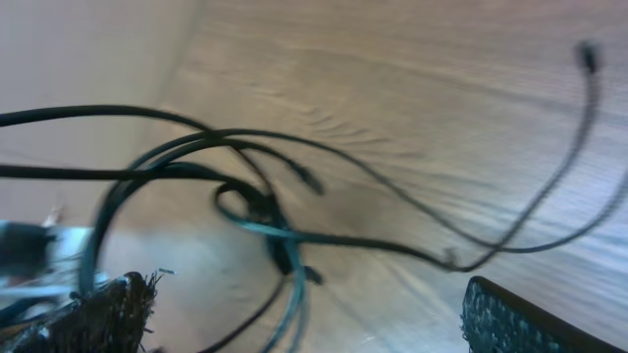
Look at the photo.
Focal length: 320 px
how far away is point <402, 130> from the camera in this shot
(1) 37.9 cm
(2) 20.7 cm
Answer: 1
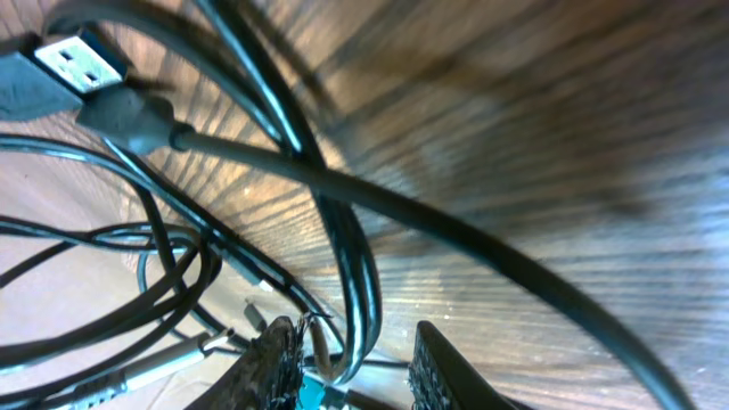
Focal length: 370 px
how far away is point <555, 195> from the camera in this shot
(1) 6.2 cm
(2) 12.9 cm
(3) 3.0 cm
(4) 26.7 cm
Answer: 1
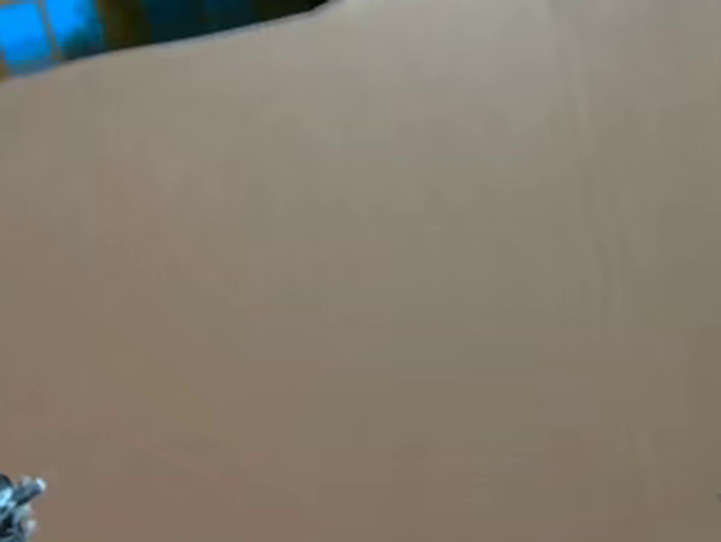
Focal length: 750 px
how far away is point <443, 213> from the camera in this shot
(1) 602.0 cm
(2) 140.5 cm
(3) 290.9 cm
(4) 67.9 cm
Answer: 4
